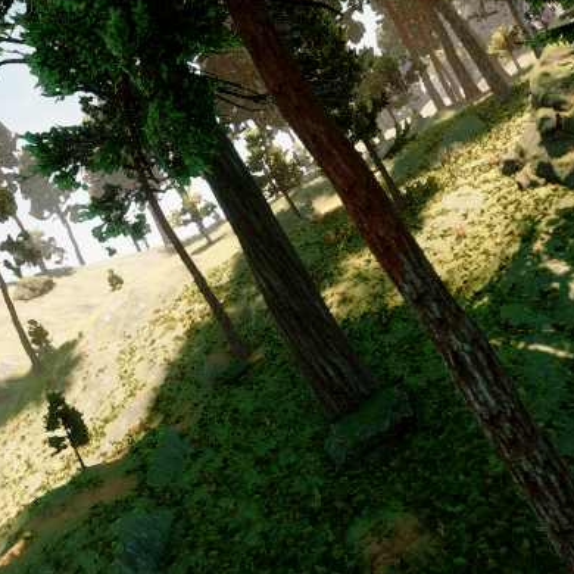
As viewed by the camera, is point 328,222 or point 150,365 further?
point 328,222

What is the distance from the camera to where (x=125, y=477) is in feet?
59.1

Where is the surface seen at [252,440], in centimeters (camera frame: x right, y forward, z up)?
(-138, 1759, -559)

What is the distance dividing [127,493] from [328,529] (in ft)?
26.9

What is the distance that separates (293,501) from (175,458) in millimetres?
6183

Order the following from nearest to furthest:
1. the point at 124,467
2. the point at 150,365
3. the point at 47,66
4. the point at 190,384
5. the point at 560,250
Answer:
the point at 47,66
the point at 560,250
the point at 124,467
the point at 190,384
the point at 150,365

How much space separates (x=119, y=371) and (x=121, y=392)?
3424mm

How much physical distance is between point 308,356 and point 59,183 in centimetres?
925

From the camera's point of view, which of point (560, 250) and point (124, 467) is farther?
point (124, 467)

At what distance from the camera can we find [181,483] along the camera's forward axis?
17.1 meters

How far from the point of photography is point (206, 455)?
17.9 metres

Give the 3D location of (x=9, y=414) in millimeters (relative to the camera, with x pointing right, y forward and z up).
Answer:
(-21651, 34836, -9884)

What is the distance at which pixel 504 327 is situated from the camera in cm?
1583

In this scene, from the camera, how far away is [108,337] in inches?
1487

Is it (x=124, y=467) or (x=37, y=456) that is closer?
(x=124, y=467)

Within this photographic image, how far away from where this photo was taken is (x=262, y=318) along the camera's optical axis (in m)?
28.4

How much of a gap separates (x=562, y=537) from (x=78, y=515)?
1515cm

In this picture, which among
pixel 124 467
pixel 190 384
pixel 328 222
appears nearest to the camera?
pixel 124 467

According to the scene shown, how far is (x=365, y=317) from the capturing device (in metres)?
21.2

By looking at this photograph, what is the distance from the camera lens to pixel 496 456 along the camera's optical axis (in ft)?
40.1

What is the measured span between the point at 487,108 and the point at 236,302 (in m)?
20.6

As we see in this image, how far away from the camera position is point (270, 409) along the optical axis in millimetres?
19087

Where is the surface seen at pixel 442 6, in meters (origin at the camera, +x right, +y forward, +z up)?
(9.58, 30.04, 17.70)
